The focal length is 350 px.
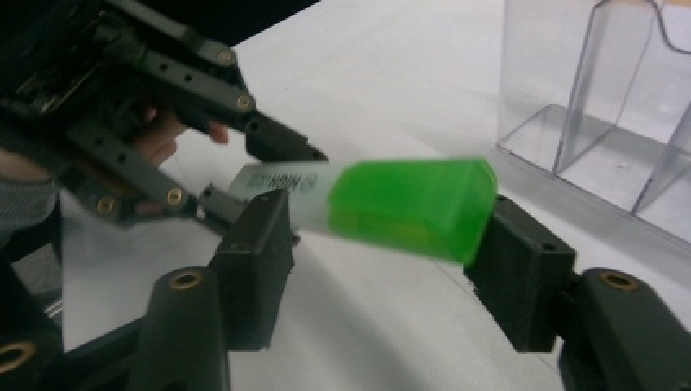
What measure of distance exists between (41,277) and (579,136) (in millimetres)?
374

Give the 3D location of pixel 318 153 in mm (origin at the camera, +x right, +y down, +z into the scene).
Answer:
(-11, -18, 153)

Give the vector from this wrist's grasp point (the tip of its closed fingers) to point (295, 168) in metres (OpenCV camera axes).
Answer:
(-0.028, -0.019, 0.028)

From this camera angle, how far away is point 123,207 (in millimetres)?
134

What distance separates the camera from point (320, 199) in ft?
0.378

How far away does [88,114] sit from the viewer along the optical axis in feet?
0.444

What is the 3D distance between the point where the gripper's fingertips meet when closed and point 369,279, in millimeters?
88

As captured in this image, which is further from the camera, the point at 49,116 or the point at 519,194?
the point at 519,194

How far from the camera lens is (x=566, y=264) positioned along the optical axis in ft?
0.234

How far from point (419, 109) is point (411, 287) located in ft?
0.510

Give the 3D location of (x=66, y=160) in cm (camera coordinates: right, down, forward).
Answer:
(-10.4, -1.4, 13.2)

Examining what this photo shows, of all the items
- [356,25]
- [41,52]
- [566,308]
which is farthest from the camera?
[356,25]

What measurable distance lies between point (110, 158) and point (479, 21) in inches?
13.76

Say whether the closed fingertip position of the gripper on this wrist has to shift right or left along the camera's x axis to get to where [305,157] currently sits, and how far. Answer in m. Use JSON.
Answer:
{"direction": "left", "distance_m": 0.025}

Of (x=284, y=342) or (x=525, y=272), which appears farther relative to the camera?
(x=284, y=342)

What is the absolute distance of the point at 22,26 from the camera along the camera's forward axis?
4.56 inches

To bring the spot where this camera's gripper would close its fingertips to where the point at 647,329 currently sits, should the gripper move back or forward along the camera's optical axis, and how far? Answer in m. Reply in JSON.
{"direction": "back", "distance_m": 0.058}

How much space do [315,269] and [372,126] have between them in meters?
0.133

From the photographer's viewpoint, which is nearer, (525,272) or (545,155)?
(525,272)

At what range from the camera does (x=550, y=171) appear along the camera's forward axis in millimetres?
206

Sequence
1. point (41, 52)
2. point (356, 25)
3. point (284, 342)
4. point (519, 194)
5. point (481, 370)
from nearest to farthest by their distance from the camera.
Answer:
point (41, 52) → point (481, 370) → point (284, 342) → point (519, 194) → point (356, 25)

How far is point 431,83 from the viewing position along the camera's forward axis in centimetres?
30.1

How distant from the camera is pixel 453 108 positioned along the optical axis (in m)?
0.272

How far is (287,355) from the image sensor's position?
0.176 metres

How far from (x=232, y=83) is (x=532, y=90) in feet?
0.587

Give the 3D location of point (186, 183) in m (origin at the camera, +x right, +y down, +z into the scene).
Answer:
(-0.133, -0.011, 0.298)

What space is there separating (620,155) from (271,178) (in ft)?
0.642
